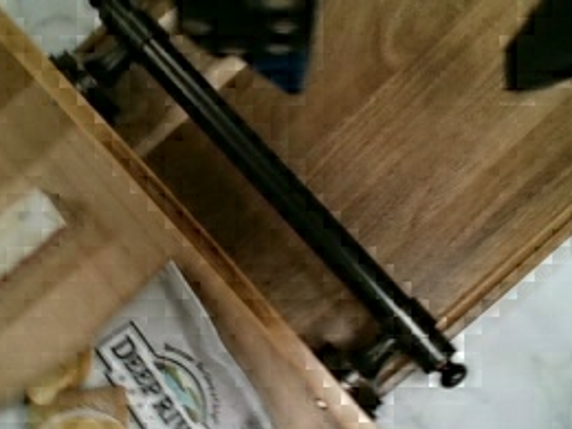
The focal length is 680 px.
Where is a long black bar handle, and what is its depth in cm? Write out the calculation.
Pixel: (405, 320)
Edges: (267, 199), (294, 174)
Size in the image = √((294 − 267)² + (199 − 174)²) = 37 px
Physical size ≈ 2.1 cm
Depth = focal length × physical size ÷ size in the image = 680 × 2.1 ÷ 37 = 38.6 cm
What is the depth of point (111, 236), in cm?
43.3
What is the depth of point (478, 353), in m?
0.434
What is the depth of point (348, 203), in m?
0.438
